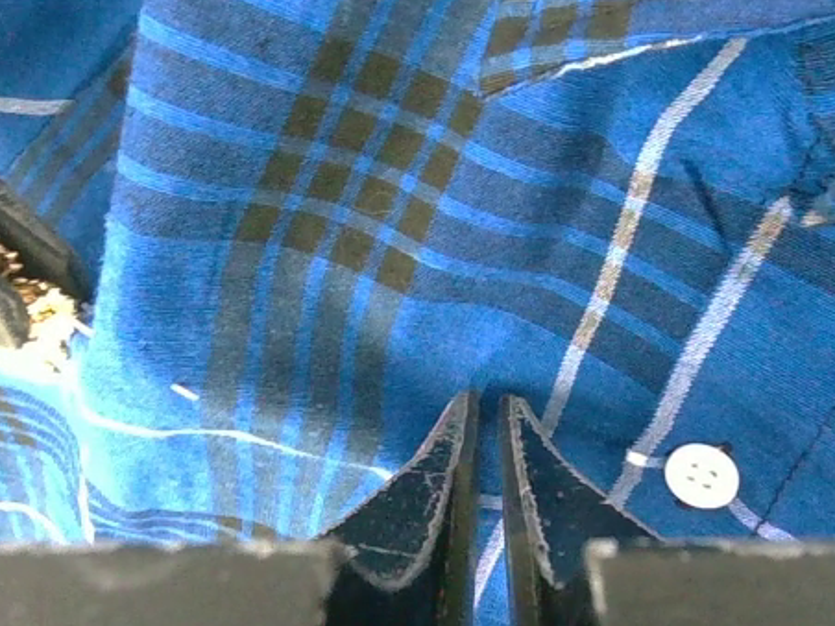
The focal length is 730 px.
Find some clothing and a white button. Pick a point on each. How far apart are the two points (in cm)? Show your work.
Clothing: pixel (374, 148), depth ≈ 14.2 cm
White button: pixel (704, 475), depth ≈ 12.5 cm
Difference in the image plane ≈ 8.5 cm
Depth difference = 14.2 − 12.5 = 1.7 cm
Distance = √(difference in the image plane² + depth difference²) = √(8.5² + 1.7²) = 8.7 cm
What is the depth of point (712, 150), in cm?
11.5
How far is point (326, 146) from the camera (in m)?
0.14
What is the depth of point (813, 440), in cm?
11.5
